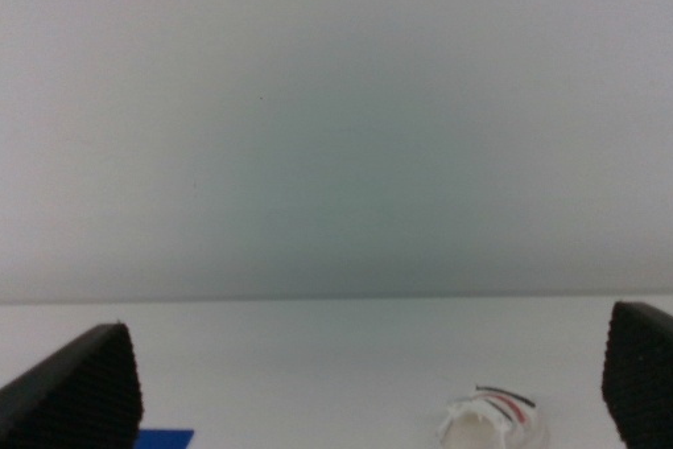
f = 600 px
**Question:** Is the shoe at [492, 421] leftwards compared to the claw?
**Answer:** No.

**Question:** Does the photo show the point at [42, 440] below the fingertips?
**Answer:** Yes.

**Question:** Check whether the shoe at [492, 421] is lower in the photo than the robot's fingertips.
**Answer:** Yes.

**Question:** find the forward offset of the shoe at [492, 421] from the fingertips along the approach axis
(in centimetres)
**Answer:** About 20.3 cm.

